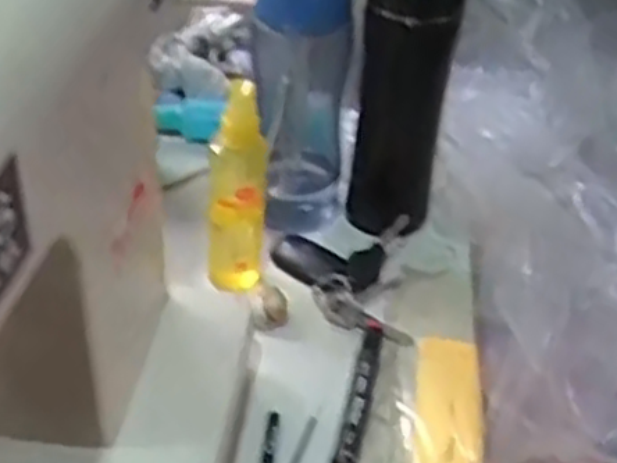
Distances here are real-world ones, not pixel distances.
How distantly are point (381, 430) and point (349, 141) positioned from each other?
240 millimetres

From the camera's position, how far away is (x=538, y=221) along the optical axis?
27.66 inches

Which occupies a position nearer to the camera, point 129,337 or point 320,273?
point 129,337

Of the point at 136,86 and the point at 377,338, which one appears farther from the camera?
the point at 377,338

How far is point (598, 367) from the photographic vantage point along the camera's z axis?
2.067 feet

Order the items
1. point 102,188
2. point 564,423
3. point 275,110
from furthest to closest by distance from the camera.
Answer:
point 275,110 → point 564,423 → point 102,188

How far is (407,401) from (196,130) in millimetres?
328

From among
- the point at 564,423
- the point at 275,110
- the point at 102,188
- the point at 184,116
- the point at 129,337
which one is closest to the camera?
the point at 102,188

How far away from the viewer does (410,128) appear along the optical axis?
2.258 feet

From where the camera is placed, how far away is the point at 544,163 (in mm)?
719

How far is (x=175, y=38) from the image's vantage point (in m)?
0.880

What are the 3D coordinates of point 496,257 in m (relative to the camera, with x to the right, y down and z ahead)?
(0.135, 0.019, 0.694)

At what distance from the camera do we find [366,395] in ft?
1.908

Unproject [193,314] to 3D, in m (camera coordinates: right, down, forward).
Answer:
(-0.069, 0.050, 0.569)

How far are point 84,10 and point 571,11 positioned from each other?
0.460 m

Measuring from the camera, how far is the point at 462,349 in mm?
644

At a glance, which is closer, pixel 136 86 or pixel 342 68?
pixel 136 86

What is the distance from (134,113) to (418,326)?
27.6 cm

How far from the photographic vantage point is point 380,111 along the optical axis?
2.263 feet

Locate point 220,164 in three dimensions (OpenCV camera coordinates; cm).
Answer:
(-5.8, -4.4, 62.1)

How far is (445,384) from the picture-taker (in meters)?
0.613

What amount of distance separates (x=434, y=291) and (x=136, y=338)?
0.833ft

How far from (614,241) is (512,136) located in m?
0.106
